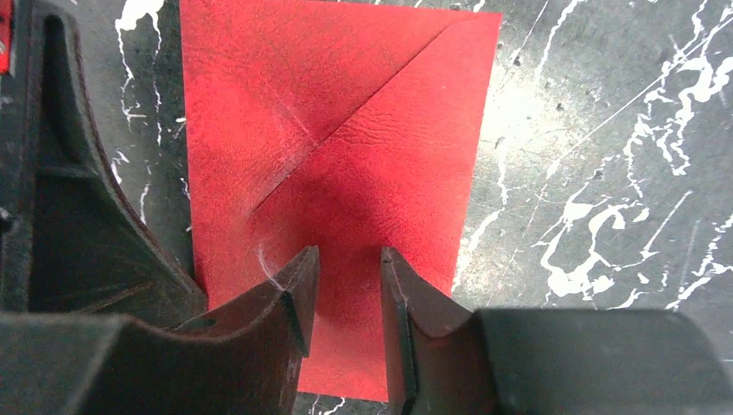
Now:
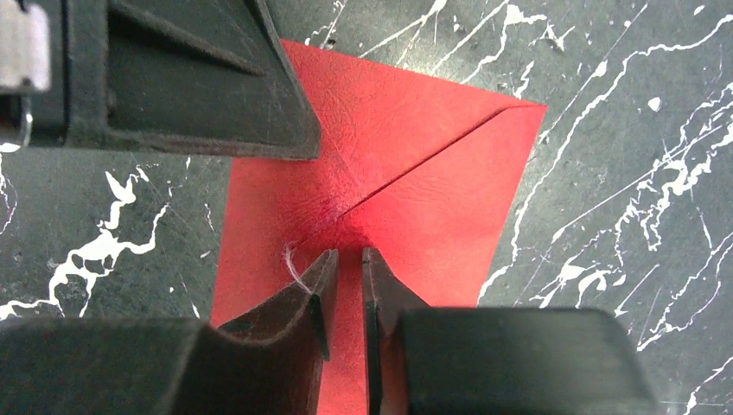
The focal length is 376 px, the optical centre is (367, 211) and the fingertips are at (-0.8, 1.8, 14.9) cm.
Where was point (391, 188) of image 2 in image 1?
[340, 133]
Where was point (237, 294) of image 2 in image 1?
[213, 258]
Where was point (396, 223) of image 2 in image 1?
[353, 171]
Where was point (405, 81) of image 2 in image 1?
[336, 14]
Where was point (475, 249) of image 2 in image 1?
[447, 191]
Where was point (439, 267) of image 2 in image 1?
[411, 215]
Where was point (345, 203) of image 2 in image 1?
[297, 154]
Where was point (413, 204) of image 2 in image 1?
[367, 148]
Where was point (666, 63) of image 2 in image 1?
out of view
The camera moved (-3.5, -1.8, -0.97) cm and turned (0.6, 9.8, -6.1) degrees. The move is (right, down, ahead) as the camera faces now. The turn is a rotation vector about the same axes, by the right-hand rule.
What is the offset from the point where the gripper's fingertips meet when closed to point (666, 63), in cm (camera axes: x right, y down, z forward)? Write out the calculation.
In image 1: out of view, so can't triangulate
Depth by eye ~ 13.9 cm
Right of the camera = (x - centre x) * depth / focal length = (666 - 367) * 13.9 / 376 = 11.1 cm
Down from the camera = (y - centre y) * depth / focal length = (63 - 211) * 13.9 / 376 = -5.5 cm
Offset = (right, down, depth) - fingertips = (11.1, -5.5, 13.9) - (-0.8, 1.8, 14.9) = (11.9, -7.3, -1.0) cm
Would the fingertips close on that exact spot? no
